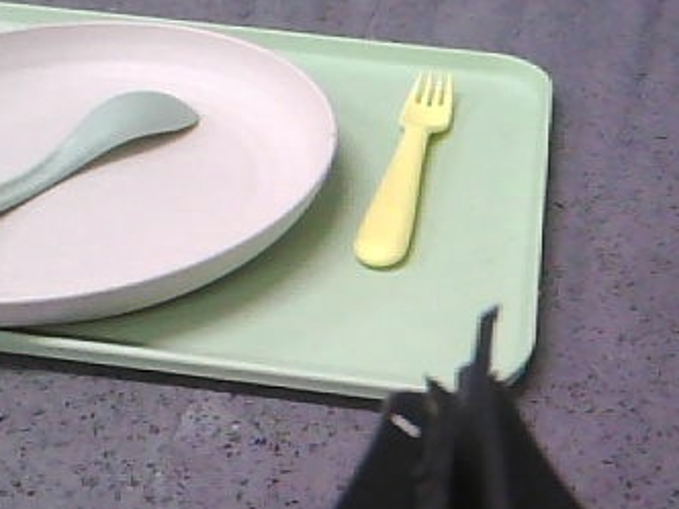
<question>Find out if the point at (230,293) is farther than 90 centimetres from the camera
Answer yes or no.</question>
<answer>no</answer>
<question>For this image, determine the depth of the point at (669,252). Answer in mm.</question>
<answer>424 millimetres</answer>
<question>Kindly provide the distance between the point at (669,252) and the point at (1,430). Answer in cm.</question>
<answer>26.9 centimetres</answer>
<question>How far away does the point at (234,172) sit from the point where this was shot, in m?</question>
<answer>0.460 metres</answer>
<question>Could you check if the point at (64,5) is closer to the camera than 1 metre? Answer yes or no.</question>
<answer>yes</answer>
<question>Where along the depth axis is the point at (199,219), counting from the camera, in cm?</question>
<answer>43.2 centimetres</answer>
